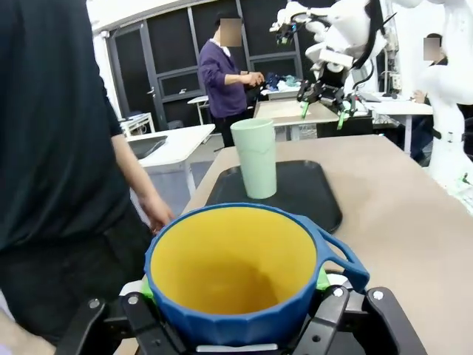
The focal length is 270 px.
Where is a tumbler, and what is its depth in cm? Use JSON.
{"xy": [256, 157], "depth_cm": 52.5}
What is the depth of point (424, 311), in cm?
23.5
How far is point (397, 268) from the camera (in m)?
0.313
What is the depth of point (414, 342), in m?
0.060
